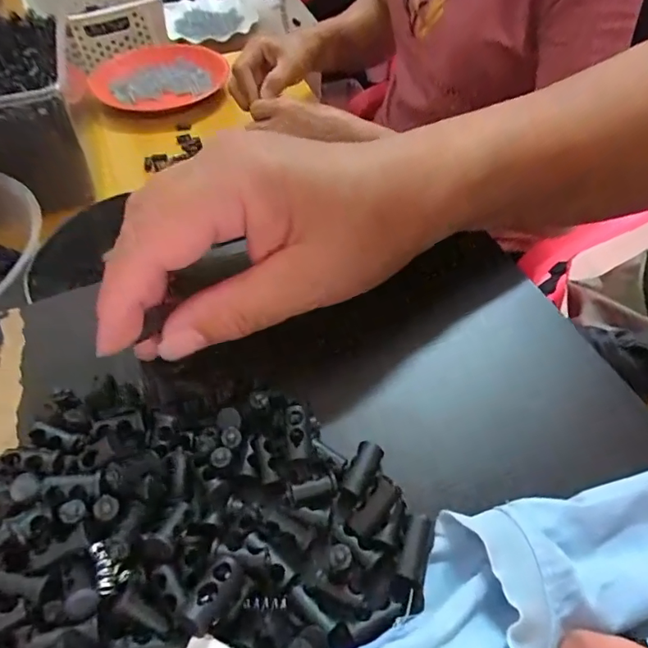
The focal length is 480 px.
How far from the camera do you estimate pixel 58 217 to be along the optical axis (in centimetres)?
55.3

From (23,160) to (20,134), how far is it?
0.033m

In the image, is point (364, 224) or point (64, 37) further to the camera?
point (64, 37)

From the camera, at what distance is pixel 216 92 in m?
0.672

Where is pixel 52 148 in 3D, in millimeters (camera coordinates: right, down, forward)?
(-275, -178, 489)

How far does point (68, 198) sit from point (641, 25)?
568mm

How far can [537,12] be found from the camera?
40.8cm

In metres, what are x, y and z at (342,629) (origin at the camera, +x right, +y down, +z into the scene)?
(0.005, 0.083, 0.131)

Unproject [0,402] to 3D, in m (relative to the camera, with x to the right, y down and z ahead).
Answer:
(-0.121, 0.029, 0.180)

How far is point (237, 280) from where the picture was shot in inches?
6.47

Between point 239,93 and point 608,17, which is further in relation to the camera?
point 239,93

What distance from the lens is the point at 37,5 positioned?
96.6 cm

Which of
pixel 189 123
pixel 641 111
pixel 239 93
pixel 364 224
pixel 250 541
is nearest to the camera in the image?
pixel 250 541

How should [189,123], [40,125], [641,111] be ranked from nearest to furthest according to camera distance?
1. [641,111]
2. [40,125]
3. [189,123]

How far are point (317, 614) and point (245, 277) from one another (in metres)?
0.104

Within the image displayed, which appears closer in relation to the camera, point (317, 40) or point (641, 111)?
point (641, 111)

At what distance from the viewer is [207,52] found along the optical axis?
749mm

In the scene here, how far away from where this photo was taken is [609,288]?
2.478 feet

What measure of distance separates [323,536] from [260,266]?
8.8cm

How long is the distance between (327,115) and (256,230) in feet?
1.427

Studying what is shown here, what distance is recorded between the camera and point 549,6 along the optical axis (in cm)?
39.7

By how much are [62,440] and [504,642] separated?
0.141 meters

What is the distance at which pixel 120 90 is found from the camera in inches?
28.14
